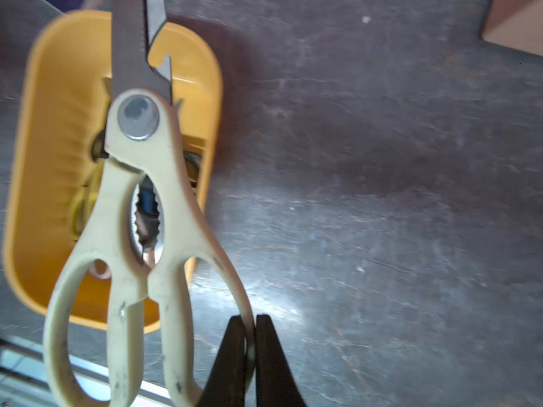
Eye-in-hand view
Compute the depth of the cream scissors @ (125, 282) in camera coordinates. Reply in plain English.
The camera sees the cream scissors @ (125, 282) at a depth of 0.080m.
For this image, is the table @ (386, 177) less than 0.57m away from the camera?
yes
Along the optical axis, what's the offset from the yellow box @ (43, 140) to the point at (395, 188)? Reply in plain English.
Subtracting the depth of the yellow box @ (43, 140) from that of the point at (395, 188) gives 0.070m.
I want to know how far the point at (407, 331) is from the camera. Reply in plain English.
The point at (407, 331) has a depth from the camera of 0.265m.
